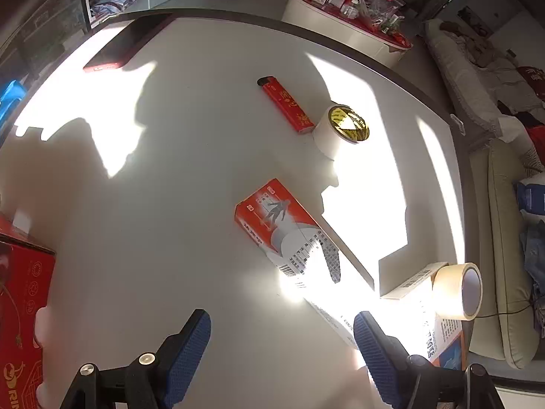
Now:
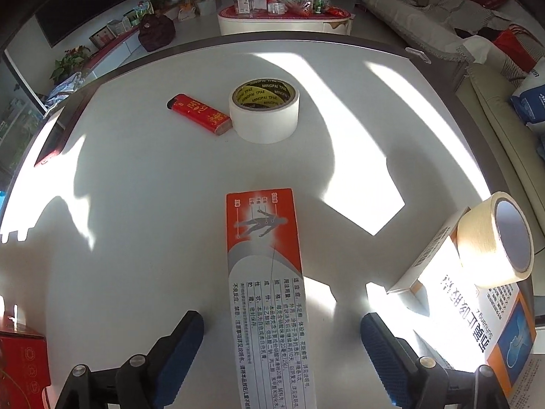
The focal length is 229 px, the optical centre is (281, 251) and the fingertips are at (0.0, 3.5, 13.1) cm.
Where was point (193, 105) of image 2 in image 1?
[285, 96]
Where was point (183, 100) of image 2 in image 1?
[276, 85]
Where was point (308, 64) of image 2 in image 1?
[375, 101]
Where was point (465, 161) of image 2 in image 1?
[456, 229]
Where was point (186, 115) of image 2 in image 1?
[276, 101]
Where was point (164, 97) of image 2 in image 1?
[251, 69]
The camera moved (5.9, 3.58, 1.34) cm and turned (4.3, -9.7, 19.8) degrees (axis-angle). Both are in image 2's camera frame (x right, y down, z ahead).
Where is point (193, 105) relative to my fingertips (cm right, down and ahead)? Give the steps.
In image 1: (285, 96)
Lens distortion: too large to triangulate
Depth: about 15.7 cm
Right of the camera: about -7.6 cm
Down from the camera: about -12.5 cm
From the fingertips = (right, down, depth) - fingertips = (-7.6, -12.5, 15.7) - (0.0, 3.5, 13.1) = (-7.6, -16.0, 2.6) cm
Between the fingers? no
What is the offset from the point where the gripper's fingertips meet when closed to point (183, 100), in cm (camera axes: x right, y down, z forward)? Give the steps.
In image 1: (276, 85)
Lens distortion: too large to triangulate
Depth: about 16.0 cm
Right of the camera: about -8.9 cm
Down from the camera: about -13.6 cm
From the fingertips = (right, down, depth) - fingertips = (-8.9, -13.6, 16.0) - (0.0, 3.5, 13.1) = (-8.9, -17.1, 2.9) cm
Between the fingers? no
